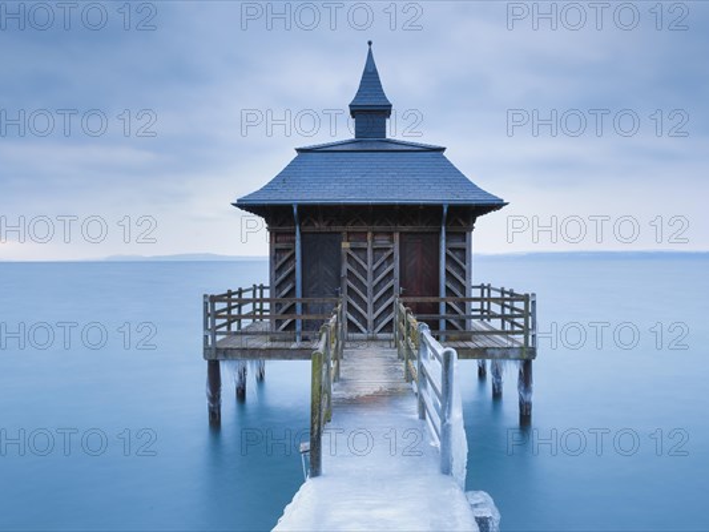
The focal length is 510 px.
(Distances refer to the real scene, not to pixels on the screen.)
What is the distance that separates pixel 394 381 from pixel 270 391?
42.3 ft

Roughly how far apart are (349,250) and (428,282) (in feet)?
8.68

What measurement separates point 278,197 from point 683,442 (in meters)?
15.1

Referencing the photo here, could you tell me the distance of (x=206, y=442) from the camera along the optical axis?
54.4 ft

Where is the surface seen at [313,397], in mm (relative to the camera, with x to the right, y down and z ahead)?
(-517, 1646, 6396)

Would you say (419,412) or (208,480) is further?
(208,480)

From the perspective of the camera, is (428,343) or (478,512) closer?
(478,512)

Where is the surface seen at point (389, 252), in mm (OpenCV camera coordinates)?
(1048, -423, 15310)

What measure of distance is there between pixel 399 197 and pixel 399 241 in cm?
143

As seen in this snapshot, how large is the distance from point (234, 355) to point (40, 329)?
3805 centimetres

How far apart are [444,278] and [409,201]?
269cm

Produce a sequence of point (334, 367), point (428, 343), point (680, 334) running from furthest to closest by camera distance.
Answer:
point (680, 334) → point (334, 367) → point (428, 343)

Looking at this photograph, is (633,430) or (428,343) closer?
(428,343)

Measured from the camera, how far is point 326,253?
1543cm

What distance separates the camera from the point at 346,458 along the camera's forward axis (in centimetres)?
678

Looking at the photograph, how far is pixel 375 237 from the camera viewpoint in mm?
15300

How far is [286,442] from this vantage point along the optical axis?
53.3ft

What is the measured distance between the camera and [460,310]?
50.7ft

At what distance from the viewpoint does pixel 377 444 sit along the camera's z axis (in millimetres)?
7122

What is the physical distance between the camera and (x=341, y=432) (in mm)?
7468

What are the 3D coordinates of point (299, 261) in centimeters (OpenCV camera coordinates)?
(-162, -14, 1517)

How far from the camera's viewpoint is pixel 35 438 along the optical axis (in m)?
17.3

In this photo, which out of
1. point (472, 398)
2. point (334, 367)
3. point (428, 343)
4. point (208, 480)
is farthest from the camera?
point (472, 398)
